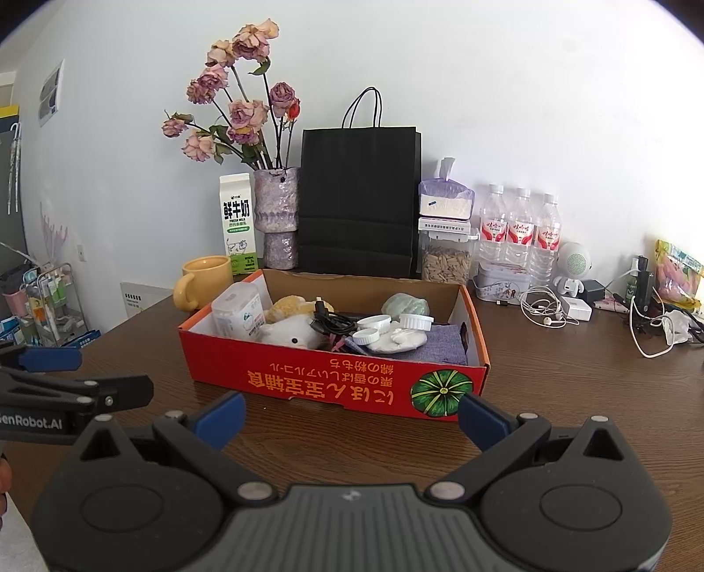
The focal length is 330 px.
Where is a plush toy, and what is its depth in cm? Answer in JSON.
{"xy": [294, 332], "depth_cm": 37.6}
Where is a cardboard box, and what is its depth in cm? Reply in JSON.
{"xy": [355, 382], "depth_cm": 30.6}
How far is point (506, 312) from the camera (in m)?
0.556
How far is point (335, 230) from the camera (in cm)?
67.7
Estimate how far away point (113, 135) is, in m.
0.884
